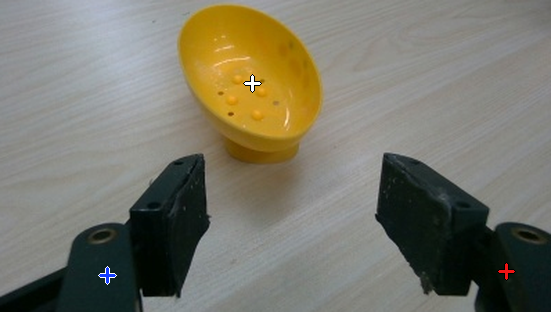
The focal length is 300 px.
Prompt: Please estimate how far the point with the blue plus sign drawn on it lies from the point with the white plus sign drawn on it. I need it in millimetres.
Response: 172 mm

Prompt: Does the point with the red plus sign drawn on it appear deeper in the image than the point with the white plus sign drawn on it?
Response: no

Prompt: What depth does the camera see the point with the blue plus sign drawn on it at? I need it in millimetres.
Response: 55 mm

